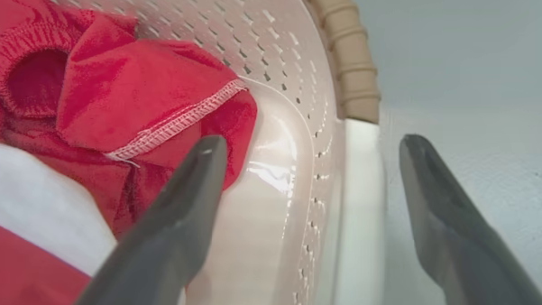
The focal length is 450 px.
**Question:** Does the surface at x=228, y=53 appear closer to the camera than the surface at x=536, y=32 in this picture? (Y/N)
**Answer:** Y

**Question:** Does the surface at x=151, y=74 appear closer to the camera than the surface at x=498, y=163 in this picture? (Y/N)
**Answer:** Y

**Question:** Camera-to-surface at x=534, y=117 range?
**Answer:** 227 mm

**Question:** Find the distance between the surface at x=486, y=183 and the camera.
**Answer:** 228 mm

**Question:** Tell me if the surface at x=482, y=88 is beyond 400 mm from the camera. (Y/N)
**Answer:** N

**Question:** Can you estimate how far the surface at x=486, y=183 is from the surface at x=482, y=88?
**Answer:** 54 mm

